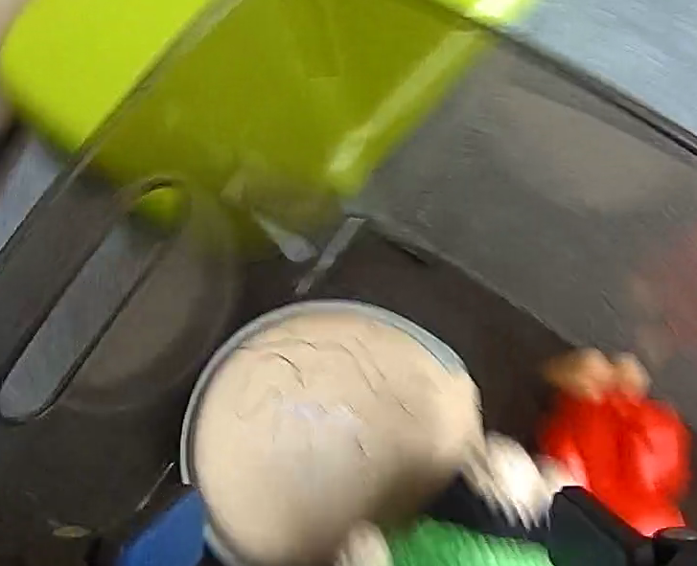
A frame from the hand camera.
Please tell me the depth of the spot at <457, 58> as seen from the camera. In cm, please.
28.8
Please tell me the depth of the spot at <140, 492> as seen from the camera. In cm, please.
25.8
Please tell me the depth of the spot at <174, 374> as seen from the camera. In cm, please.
27.1
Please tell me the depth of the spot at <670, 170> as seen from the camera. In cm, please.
27.2
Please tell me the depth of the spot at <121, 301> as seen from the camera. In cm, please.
28.4
